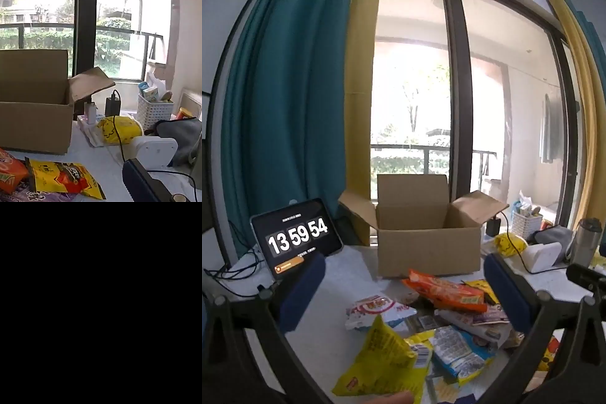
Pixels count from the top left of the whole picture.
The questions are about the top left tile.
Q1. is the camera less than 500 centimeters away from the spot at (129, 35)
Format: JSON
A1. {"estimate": true}

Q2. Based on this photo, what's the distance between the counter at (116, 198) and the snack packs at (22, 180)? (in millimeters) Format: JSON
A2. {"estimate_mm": 188}

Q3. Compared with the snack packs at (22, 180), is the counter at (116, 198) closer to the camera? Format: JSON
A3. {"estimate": false}

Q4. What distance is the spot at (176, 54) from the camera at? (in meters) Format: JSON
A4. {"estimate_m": 2.143}

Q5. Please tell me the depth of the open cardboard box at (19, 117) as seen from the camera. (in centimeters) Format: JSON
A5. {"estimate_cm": 40.1}

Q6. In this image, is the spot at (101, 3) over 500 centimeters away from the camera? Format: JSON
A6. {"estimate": false}

